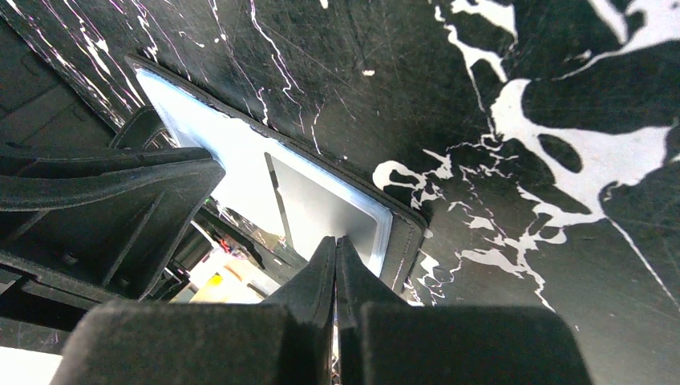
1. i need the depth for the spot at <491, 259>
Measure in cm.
10.5 centimetres
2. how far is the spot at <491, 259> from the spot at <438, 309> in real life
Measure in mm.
81 millimetres
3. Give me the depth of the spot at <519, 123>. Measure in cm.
6.5 centimetres
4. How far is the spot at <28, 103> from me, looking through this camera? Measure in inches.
13.5 inches
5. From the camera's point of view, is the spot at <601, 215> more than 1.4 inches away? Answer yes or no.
yes
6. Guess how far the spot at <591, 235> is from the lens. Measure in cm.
7.4 centimetres
